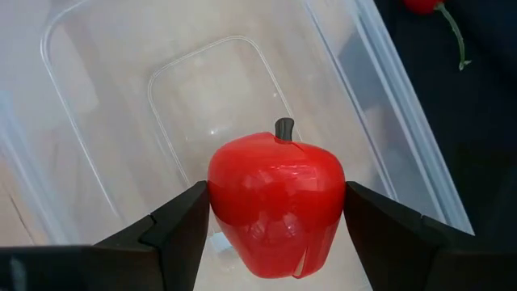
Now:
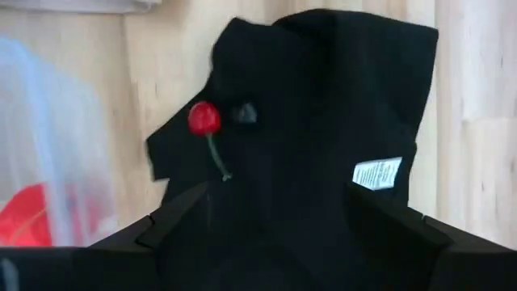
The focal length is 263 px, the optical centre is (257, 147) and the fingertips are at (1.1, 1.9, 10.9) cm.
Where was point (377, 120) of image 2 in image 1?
out of view
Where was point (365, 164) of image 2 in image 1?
out of view
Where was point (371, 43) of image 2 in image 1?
out of view
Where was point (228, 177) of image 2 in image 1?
[466, 63]
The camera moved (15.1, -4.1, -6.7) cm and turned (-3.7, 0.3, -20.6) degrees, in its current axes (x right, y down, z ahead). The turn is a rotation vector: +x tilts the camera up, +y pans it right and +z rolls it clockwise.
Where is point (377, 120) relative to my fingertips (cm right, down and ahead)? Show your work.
Same point in image 1: out of view, so can't triangulate
Depth by eye ≈ 19.8 cm
Right of the camera = (x - centre x) × depth / focal length = (377 - 257) × 19.8 / 263 = 9.0 cm
Down from the camera = (y - centre y) × depth / focal length = (120 - 147) × 19.8 / 263 = -2.0 cm
From the fingertips = (right, down, depth) - fingertips = (9.0, -2.0, 19.8) - (1.1, 1.9, 10.9) = (7.9, -3.9, 8.9) cm
Between the fingers? no
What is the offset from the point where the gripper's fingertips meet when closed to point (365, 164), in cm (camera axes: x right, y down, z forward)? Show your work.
Same point in image 1: out of view, so can't triangulate
Depth by eye ≈ 20.1 cm
Right of the camera = (x - centre x) × depth / focal length = (365 - 257) × 20.1 / 263 = 8.3 cm
Down from the camera = (y - centre y) × depth / focal length = (164 - 147) × 20.1 / 263 = 1.3 cm
From the fingertips = (right, down, depth) - fingertips = (8.3, 1.3, 20.1) - (1.1, 1.9, 10.9) = (7.2, -0.6, 9.2) cm
Between the fingers? no
